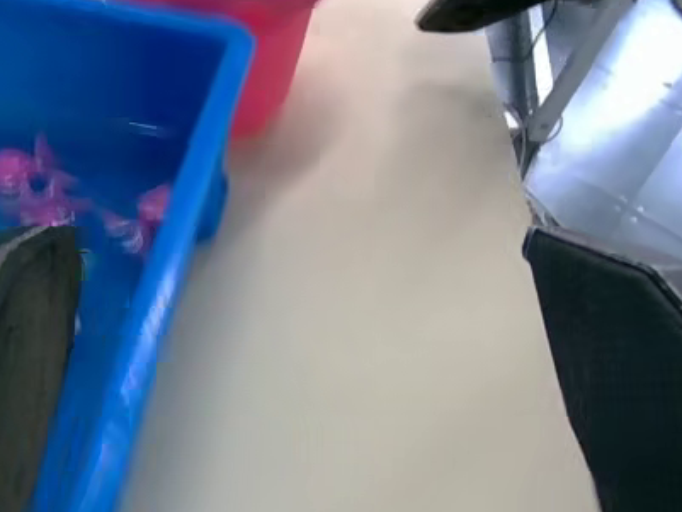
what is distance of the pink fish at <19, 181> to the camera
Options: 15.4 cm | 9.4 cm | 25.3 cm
25.3 cm
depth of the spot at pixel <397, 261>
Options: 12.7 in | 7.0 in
12.7 in
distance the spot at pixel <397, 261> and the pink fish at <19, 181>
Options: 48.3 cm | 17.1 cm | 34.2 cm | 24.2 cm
17.1 cm
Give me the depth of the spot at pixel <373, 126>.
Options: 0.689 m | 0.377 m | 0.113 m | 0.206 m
0.377 m
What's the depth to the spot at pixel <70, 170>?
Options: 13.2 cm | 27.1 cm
27.1 cm
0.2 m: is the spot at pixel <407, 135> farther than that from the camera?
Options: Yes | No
Yes
